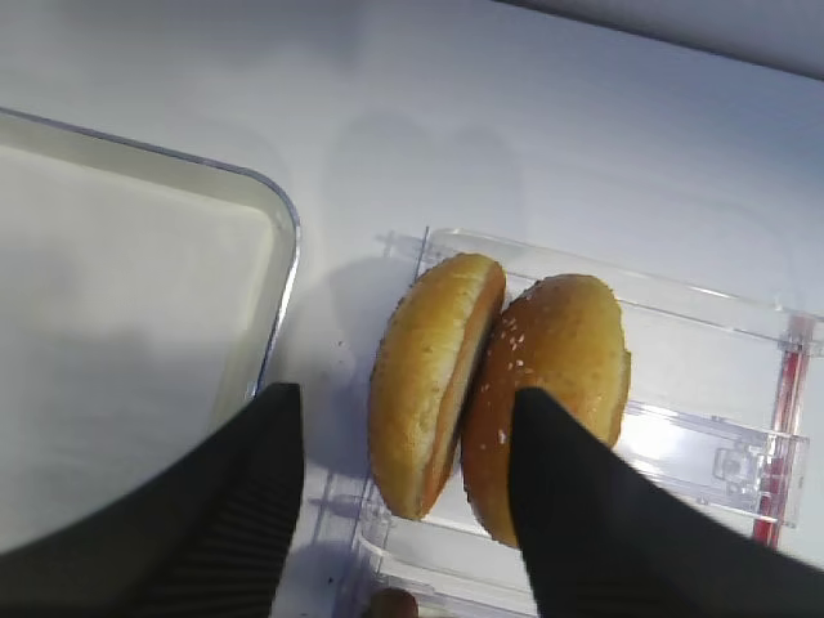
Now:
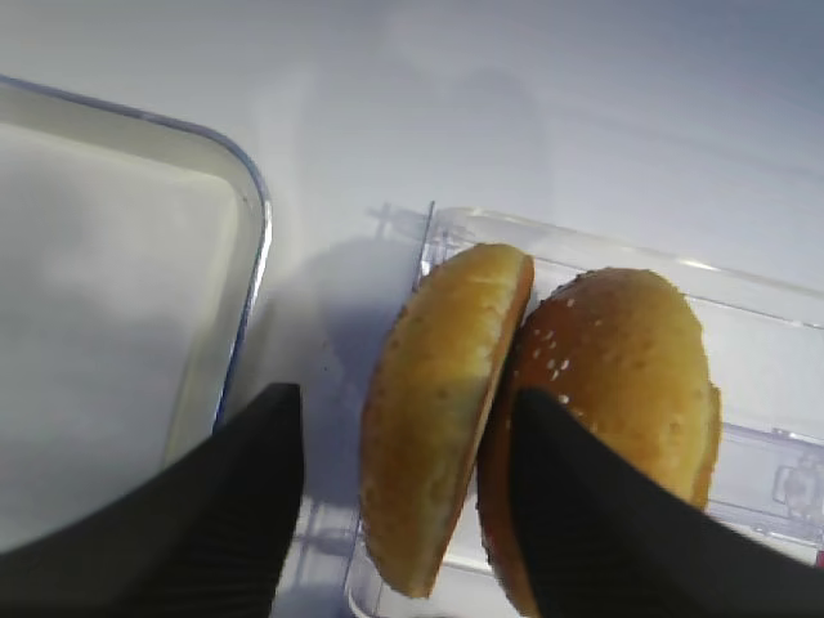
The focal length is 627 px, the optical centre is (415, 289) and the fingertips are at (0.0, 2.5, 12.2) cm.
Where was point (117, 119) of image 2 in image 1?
[181, 163]
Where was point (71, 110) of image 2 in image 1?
[142, 156]
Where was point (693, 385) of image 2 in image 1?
[609, 348]
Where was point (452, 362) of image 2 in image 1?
[435, 329]
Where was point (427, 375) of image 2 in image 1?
[417, 338]
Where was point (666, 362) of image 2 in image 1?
[591, 332]
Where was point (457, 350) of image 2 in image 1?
[439, 322]
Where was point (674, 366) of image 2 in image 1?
[596, 335]
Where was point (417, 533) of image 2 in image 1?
[409, 455]
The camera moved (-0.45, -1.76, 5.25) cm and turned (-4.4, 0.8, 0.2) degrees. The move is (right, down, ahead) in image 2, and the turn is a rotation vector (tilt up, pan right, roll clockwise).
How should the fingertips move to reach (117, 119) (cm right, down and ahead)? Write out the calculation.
Match in image 1: (181, 163)
Lens distortion: small
With the camera's turn undone = (181, 163) rotated by (4.4, -0.8, -0.2) degrees = (166, 112)
Disparity in x = 166 - 117 = 49 px
Pixels from centre = 166 - 415 = -249 px
Depth = (focal length × move right - pixels from centre × move ahead) / disparity = (627 × (-0.45) - (-249) × 5.25) / 49 = (-282.15 - (-1307.25)) / 49 = 1025.1 / 49 = 20.9 cm
Right of the camera = (x - centre x) × depth / focal length = (117 - 415) × 20.9 / 627 = -9.9 cm
Down from the camera = (y - centre y) × depth / focal length = (119 - 289) × 20.9 / 627 = -5.7 cm
Offset = (right, down, depth) - fingertips = (-9.9, -5.7, 20.9) - (0.0, 2.5, 12.2) = (-9.9, -8.2, 8.7) cm
Between the fingers? no
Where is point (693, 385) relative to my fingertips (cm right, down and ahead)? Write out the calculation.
Match in image 1: (609, 348)
Lens distortion: small
With the camera's turn undone = (609, 348) rotated by (4.4, -0.8, -0.2) degrees = (599, 299)
Disparity in x = 599 - 693 = -94 px
Pixels from centre = 599 - 415 = 184 px
Depth = (focal length × move right - pixels from centre × move ahead) / disparity = (627 × (-0.45) - 184 × 5.25) / (-94) = (-282.15 - 966) / (-94) = -1248.15 / (-94) = 13.3 cm
Right of the camera = (x - centre x) × depth / focal length = (693 - 415) × 13.3 / 627 = 5.9 cm
Down from the camera = (y - centre y) × depth / focal length = (385 - 289) × 13.3 / 627 = 2.0 cm
Offset = (right, down, depth) - fingertips = (5.9, 2.0, 13.3) - (0.0, 2.5, 12.2) = (5.9, -0.5, 1.1) cm
Between the fingers? no
